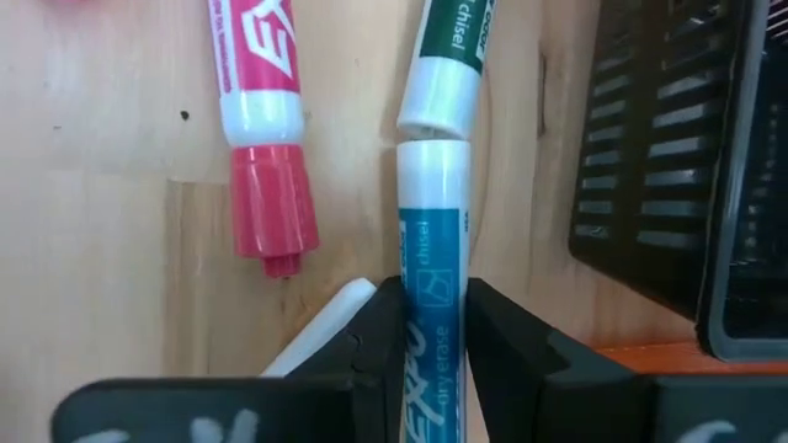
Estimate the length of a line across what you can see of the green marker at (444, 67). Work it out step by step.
Actual size: about 1.6 cm
Endpoints: (412, 61), (481, 74)
Size in pixels = sqrt((481 - 412)^2 + (74 - 61)^2) = 70 px
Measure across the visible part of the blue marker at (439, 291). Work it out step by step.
Actual size: about 1.3 cm
Endpoints: (406, 291), (464, 291)
Size in pixels = 464 - 406 = 58 px
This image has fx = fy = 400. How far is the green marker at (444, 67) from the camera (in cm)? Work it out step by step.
Distance = focal length * actual size / size in pixels = 400 * 1.6 / 70 = 9.1 cm
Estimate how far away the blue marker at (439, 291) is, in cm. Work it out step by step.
Distance = focal length * actual size / size in pixels = 400 * 1.3 / 58 = 9.0 cm
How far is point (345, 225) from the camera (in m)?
0.099
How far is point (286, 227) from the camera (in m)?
0.080
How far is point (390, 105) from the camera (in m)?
0.100
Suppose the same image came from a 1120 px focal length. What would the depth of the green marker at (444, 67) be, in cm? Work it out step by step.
Distance = focal length * actual size / size in pixels = 1120 * 1.6 / 70 = 25.6 cm
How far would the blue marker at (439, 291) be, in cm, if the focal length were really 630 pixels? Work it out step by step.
Distance = focal length * actual size / size in pixels = 630 * 1.3 / 58 = 14.1 cm
